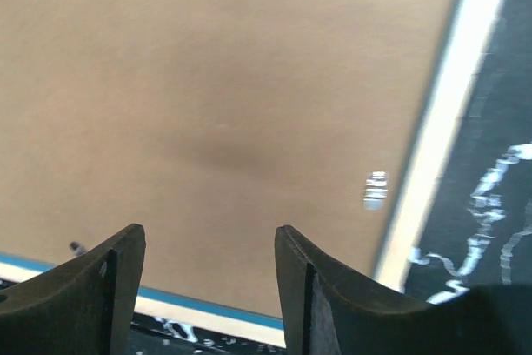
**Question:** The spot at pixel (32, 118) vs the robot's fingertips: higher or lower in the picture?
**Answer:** higher

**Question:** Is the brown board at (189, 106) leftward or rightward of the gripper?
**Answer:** left

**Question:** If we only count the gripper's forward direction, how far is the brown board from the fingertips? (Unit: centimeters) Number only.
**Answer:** 9.7

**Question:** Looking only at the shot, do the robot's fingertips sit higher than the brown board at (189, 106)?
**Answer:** no

